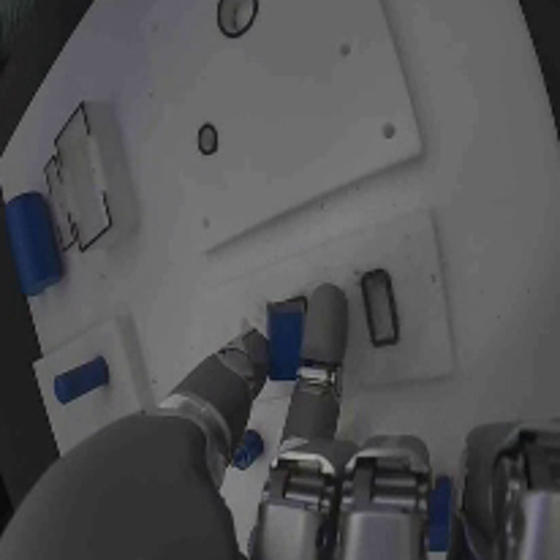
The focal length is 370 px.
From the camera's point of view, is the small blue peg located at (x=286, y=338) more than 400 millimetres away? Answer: no
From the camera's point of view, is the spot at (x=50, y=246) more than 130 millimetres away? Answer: yes
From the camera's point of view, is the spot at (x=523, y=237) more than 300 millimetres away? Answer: no
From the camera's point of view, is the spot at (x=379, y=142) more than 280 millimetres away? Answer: no
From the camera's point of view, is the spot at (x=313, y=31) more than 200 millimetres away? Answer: no
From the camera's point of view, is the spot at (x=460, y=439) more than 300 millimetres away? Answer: no
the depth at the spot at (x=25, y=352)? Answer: 335 millimetres
